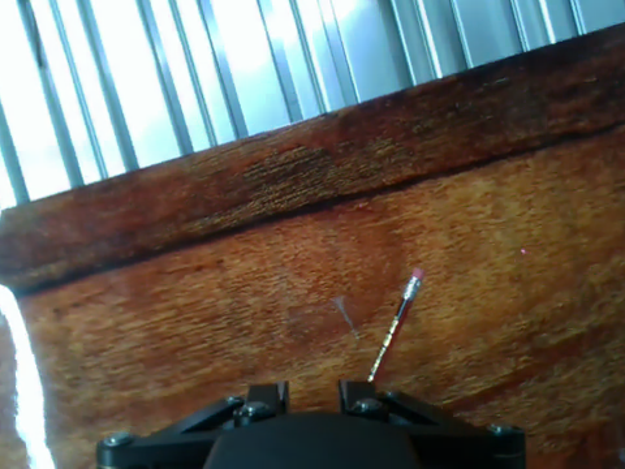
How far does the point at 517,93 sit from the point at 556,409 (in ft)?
0.722

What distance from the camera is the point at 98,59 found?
0.405 meters

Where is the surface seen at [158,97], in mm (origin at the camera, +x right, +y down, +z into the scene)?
(-106, -94, 406)

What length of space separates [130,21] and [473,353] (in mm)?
328

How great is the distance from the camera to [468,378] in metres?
0.410

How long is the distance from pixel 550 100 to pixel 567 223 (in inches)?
3.31

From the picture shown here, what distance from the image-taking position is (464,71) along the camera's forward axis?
0.397 m

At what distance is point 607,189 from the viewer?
0.399m

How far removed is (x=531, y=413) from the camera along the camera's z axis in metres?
0.410

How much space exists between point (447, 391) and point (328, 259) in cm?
12.4

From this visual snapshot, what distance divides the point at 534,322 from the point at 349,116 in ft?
0.626

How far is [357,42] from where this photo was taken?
40.0cm

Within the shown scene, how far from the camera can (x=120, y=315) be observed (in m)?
0.413

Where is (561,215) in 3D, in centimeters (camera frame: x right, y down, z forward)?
(17.1, -1.3, 40.1)

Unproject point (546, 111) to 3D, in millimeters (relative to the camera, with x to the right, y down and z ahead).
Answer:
(158, -83, 397)

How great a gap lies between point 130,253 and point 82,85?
120 mm

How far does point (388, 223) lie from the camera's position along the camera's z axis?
0.405 meters

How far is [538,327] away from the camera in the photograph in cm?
40.6
